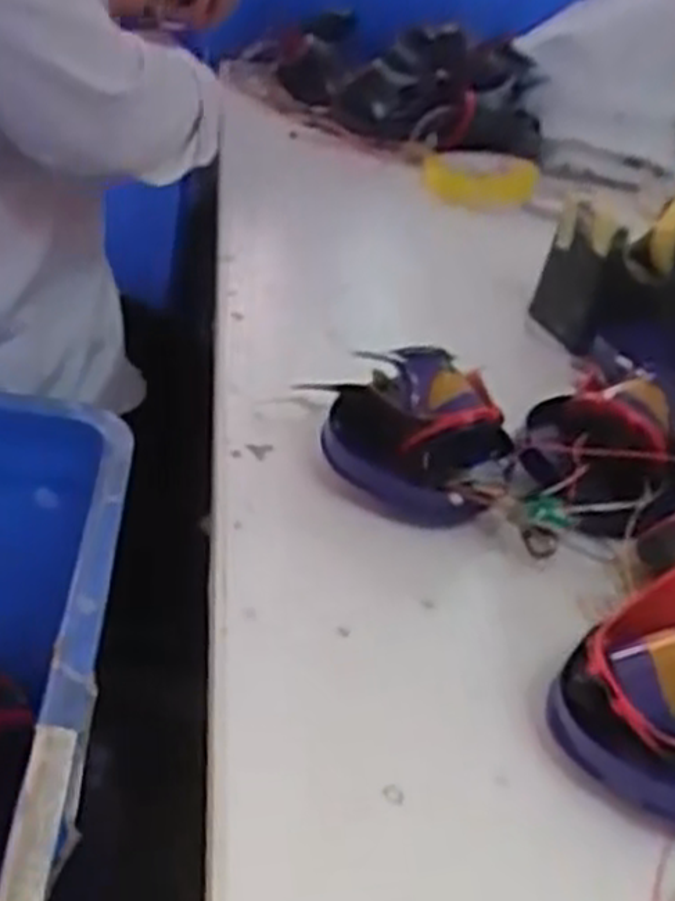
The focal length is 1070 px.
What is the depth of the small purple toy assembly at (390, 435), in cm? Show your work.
Opposite edges: (368, 351), (461, 523)
Real size: about 11.3 cm
Size in pixels = sqrt((461 - 368)^2 + (523 - 351)^2) = 196 px
Distance from the camera = focal length * real size / size in pixels = 1070 * 11.3 / 196 = 61.7 cm
